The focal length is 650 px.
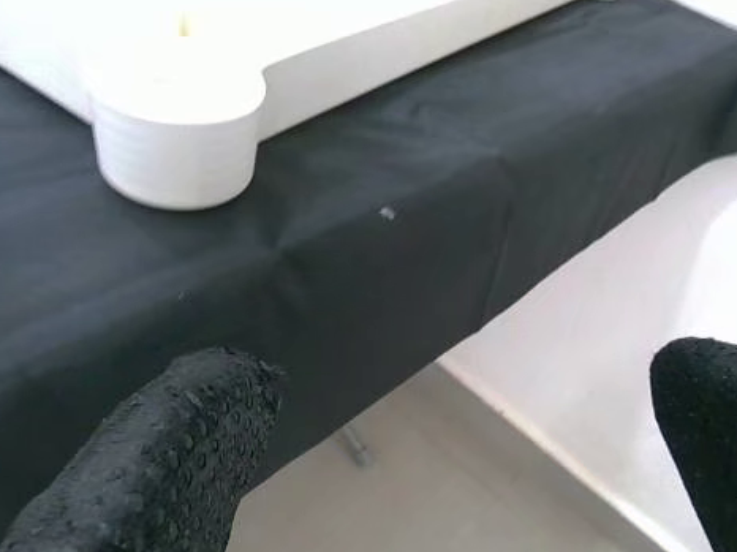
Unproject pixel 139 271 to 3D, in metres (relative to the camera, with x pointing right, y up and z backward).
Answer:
(-0.077, 0.001, -0.225)

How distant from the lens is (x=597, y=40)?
1.649ft

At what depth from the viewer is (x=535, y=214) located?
371 mm

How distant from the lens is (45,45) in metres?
0.26

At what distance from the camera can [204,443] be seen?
7.4 centimetres

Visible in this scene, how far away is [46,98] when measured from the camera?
0.28m

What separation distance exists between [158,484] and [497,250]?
0.999 feet

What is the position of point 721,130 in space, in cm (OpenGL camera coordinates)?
(33.1, 13.6, -59.2)

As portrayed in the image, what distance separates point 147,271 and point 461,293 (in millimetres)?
170

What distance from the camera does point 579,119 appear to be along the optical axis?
392 mm

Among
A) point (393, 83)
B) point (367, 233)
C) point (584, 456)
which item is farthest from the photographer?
point (584, 456)

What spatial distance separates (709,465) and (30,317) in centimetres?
19.0

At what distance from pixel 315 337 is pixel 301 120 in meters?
0.11

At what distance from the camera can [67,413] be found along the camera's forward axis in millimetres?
193

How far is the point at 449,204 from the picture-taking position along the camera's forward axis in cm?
30.7

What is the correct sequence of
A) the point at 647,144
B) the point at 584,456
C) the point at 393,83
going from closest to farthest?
1. the point at 393,83
2. the point at 647,144
3. the point at 584,456

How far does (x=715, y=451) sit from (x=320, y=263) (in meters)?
0.19

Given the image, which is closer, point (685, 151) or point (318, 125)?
point (318, 125)

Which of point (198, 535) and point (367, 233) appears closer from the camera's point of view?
point (198, 535)

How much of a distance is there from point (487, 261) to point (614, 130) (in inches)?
5.73

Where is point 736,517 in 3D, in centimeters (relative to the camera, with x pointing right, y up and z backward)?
(4.5, -3.0, -7.4)

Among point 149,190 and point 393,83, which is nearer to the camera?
point 149,190

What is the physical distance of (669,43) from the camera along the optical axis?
54.1cm
